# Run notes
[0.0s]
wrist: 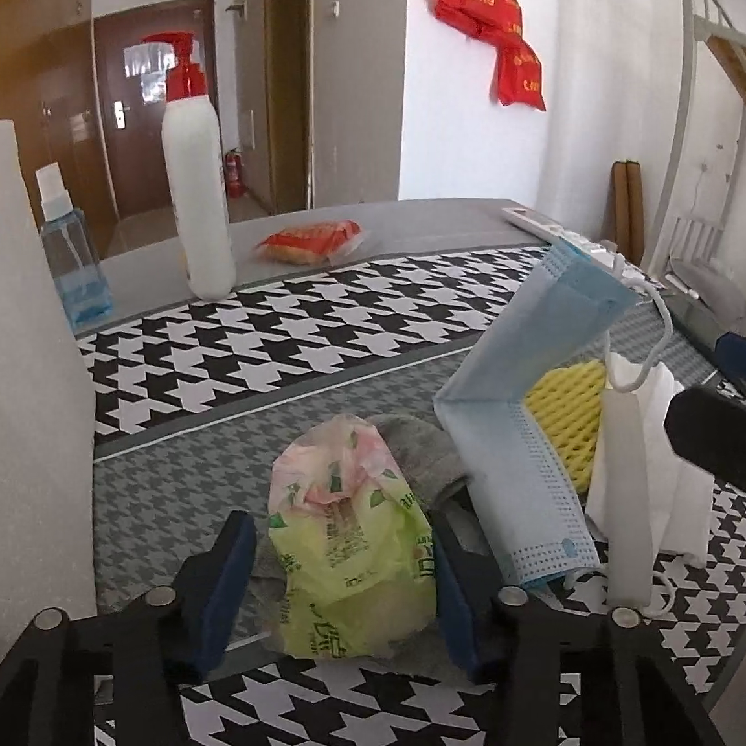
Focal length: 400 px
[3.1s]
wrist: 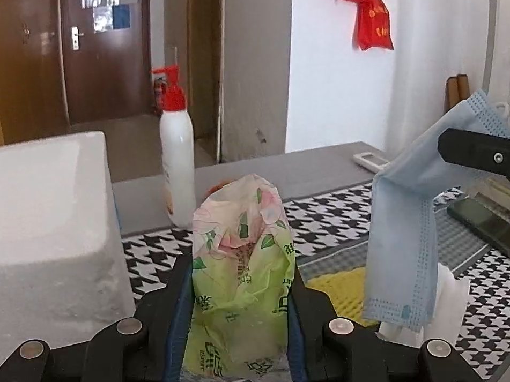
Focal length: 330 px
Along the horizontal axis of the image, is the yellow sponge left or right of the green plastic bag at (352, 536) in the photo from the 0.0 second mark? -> Right.
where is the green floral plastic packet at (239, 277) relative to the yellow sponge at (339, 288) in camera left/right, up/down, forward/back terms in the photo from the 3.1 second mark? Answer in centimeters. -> 10.1 cm left / 7.4 cm up / 19.2 cm back.
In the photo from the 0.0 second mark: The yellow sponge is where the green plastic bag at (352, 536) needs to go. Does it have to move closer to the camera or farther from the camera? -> Farther.
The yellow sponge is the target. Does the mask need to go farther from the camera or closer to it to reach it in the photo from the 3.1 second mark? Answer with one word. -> Farther.
